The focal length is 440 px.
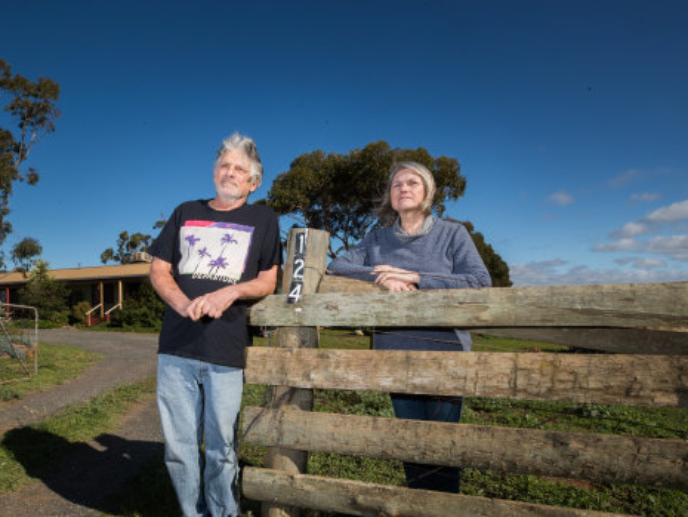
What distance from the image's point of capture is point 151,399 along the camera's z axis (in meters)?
7.12

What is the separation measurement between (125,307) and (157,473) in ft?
73.6

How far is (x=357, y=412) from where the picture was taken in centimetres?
633

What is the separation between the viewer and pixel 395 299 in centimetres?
237

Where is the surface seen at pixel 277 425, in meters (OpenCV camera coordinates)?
(-0.38, 0.93, 2.41)

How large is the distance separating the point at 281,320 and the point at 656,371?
1763 mm

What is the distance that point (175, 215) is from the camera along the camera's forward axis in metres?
2.63

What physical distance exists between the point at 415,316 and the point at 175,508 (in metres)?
2.51

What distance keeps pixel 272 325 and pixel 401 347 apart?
75cm

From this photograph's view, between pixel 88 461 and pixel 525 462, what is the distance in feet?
14.1

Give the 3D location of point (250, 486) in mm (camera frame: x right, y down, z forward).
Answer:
(-528, 1277, 2415)

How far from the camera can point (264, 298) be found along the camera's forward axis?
258 cm

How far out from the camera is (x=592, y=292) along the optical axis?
6.99 ft

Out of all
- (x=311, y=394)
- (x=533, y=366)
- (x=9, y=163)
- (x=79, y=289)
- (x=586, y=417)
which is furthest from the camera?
(x=79, y=289)

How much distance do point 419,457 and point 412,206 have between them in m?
1.38

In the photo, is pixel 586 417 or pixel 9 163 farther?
pixel 9 163

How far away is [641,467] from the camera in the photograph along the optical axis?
201cm

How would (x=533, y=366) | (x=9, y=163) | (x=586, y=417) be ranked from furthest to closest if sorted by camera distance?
1. (x=9, y=163)
2. (x=586, y=417)
3. (x=533, y=366)

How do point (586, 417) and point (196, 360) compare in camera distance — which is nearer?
point (196, 360)

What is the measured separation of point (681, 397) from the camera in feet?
6.51

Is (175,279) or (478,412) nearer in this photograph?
(175,279)

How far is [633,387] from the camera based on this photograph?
2018 millimetres

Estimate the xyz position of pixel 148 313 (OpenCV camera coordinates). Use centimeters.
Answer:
(-1053, 294, 2265)
